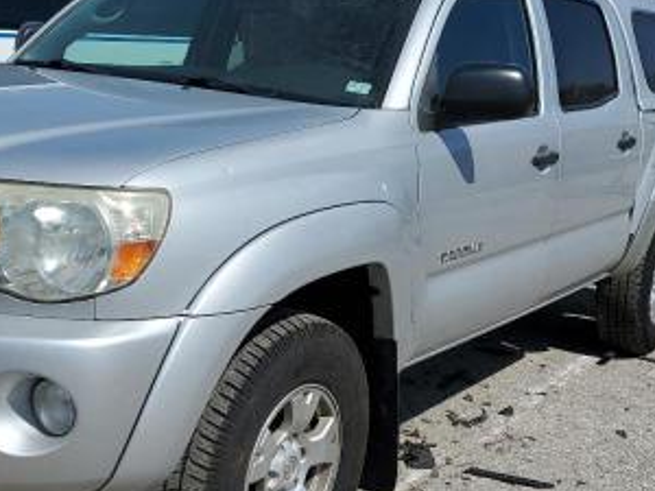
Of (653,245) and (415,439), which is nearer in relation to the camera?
(415,439)

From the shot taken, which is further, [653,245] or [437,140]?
[653,245]

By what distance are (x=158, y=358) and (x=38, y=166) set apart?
0.52 meters

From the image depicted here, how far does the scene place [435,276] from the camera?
357 cm

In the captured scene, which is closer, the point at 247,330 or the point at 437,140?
the point at 247,330

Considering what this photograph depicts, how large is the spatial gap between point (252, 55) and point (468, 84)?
769mm

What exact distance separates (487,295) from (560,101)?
0.91 meters

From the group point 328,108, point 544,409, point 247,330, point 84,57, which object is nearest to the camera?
point 247,330

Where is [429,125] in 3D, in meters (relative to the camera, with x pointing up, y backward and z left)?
(0.38, -3.43, -0.32)

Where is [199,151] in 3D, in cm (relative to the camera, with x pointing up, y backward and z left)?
(23, -266, 31)

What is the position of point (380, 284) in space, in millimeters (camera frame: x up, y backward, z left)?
(-115, -3166, -156)

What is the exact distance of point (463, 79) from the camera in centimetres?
332

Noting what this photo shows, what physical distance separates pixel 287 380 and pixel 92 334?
0.61 m

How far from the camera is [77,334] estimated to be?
2376mm

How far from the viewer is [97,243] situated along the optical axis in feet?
7.95

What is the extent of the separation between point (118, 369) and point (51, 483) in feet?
1.04

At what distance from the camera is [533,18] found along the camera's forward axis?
168 inches

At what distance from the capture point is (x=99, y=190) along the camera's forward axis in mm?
2429

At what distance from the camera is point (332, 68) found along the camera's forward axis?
3490mm

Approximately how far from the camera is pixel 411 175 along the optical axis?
3.32 m

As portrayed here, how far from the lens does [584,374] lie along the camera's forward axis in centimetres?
556

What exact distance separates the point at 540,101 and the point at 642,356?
231cm

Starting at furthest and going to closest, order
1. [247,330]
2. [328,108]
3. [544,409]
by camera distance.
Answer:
[544,409] > [328,108] > [247,330]
